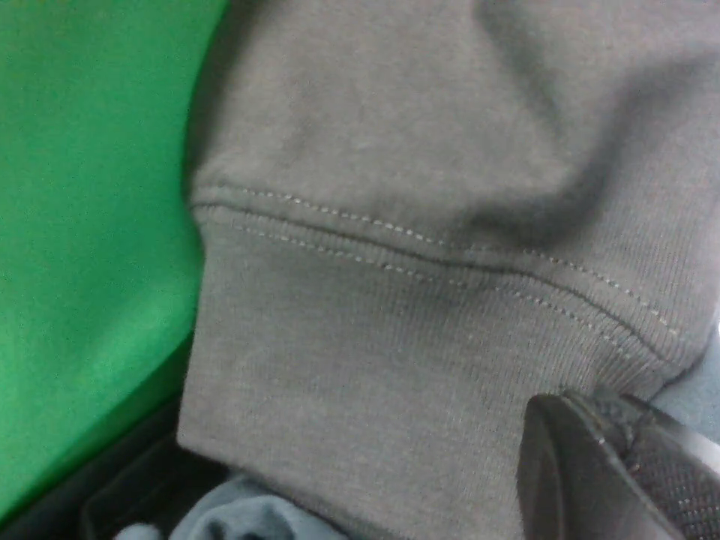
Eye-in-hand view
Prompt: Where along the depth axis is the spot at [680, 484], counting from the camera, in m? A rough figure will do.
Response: I'd estimate 0.09 meters.

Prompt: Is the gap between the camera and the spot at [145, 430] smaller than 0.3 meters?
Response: Yep

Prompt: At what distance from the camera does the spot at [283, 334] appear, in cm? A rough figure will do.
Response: About 13 centimeters.

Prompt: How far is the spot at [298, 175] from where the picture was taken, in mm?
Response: 127 millimeters, roughly.

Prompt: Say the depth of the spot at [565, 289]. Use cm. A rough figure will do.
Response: The spot at [565, 289] sits about 12 centimeters away.

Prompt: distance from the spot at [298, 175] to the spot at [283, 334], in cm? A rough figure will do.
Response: That's roughly 3 centimeters.

